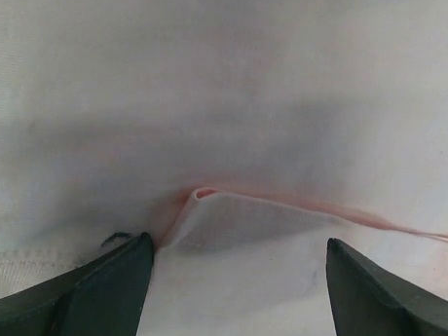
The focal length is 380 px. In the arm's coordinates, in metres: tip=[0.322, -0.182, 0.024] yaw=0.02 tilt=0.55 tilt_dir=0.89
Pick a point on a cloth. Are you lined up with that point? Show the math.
Cloth: at (392, 91)
Spot straight below the gripper: (227, 230)
Gap right in the picture: about 0.071 m
Gap up in the picture: about 0.054 m
Picture right, in the arm's axes = (cos(yaw), sin(yaw)) = (cos(0.02), sin(0.02)) = (1.000, 0.020)
Picture up, in the arm's axes = (-sin(yaw), cos(yaw)) = (-0.020, 1.000)
Move = gap right * picture right + gap up * picture up = 0.071 * (1.000, 0.020) + 0.054 * (-0.020, 1.000) = (0.070, 0.055) m
New position = tip + move = (0.322, -0.182) + (0.070, 0.055) = (0.392, -0.127) m
Length of the move = sqrt(0.070^2 + 0.055^2) = 0.089 m
Lined up (within 0.02 m)? 0.089 >= 0.02, so no
